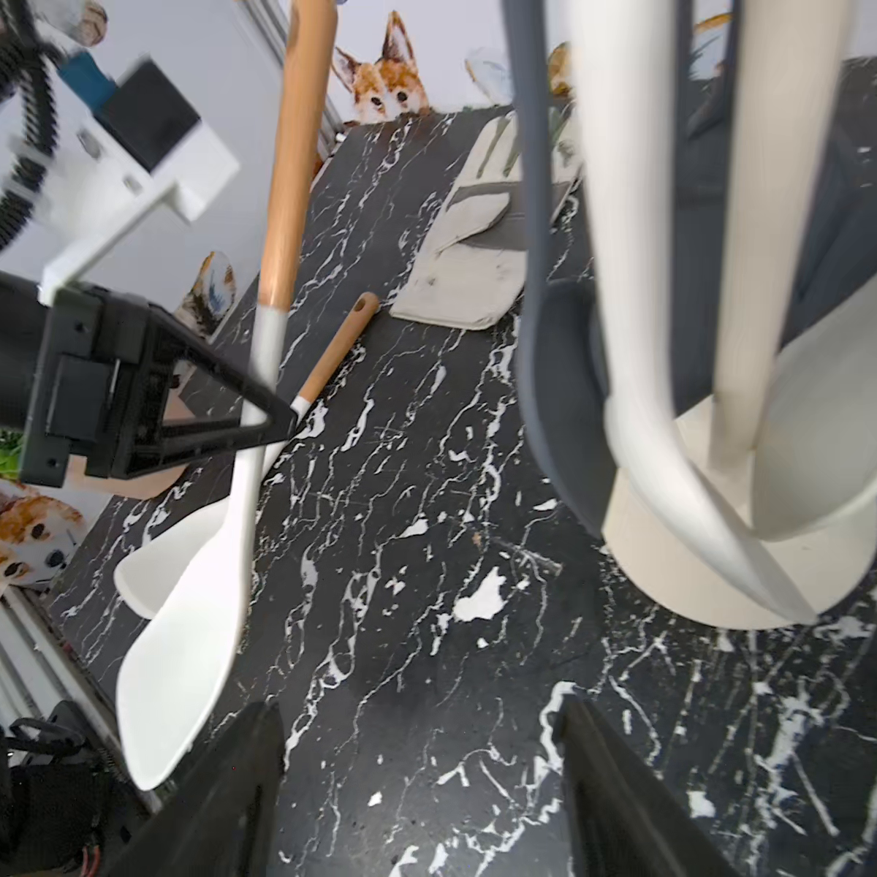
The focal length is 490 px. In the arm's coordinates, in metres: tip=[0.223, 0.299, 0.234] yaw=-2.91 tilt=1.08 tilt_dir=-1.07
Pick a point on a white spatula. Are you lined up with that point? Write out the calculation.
White spatula: pixel (176, 665)
Going straight down, the gripper lands at: (603, 755)
Error right in the image ≈ -0.191 m
Error up in the image ≈ 0.036 m
Image right, in the arm's axes = (cos(yaw), sin(yaw)) = (cos(-2.91), sin(-2.91)) = (-0.973, -0.230)
Image up, in the arm's axes = (-sin(yaw), cos(yaw)) = (0.230, -0.973)
Move = error right × image right + error up × image up = -0.191 × (-0.973, -0.230) + 0.036 × (0.230, -0.973) = (0.194, 0.009) m
Goal = tip + move = (0.223, 0.299) + (0.194, 0.009) = (0.417, 0.308) m
Distance to move = √(0.194² + 0.009²) = 0.194 m
Lined up (within 0.02 m)? 0.194 ≥ 0.02, so no
